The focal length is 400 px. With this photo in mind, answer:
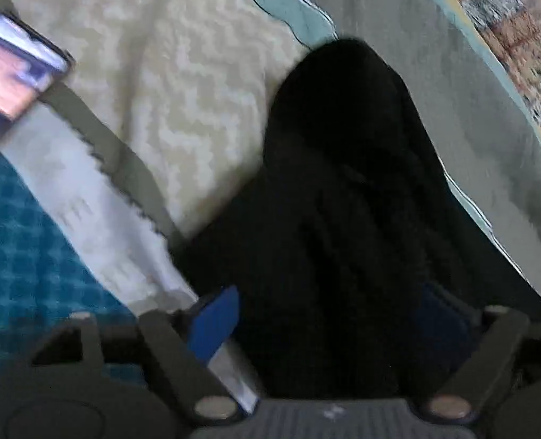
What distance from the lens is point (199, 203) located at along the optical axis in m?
0.223

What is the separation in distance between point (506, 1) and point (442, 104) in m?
0.541

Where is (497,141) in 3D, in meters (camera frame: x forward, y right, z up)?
(0.557, 0.365, 0.125)

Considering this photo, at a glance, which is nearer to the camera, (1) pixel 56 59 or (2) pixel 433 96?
(1) pixel 56 59

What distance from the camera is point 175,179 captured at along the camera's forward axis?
21.6cm

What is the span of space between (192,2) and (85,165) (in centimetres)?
20.5

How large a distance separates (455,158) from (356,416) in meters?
0.528

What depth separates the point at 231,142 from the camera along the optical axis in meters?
0.260

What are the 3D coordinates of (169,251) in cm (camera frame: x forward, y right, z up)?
(18.9, -5.0, -1.6)

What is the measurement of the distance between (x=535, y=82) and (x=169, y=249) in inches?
40.35

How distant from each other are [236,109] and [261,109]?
0.024m

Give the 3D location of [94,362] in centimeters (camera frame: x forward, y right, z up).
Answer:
(7.5, -3.9, -3.1)

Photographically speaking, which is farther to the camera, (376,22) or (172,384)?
(376,22)

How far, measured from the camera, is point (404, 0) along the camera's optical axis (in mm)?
514

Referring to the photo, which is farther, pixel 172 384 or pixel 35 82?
pixel 35 82

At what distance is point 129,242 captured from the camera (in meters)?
0.182

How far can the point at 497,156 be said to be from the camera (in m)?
0.563

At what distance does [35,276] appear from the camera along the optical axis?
152 mm

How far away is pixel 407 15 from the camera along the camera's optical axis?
51.8 centimetres

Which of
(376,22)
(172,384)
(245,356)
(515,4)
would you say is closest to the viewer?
(172,384)

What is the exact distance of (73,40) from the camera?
0.218 metres

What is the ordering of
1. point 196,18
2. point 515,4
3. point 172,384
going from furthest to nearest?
point 515,4 → point 196,18 → point 172,384

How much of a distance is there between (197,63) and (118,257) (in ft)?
0.549
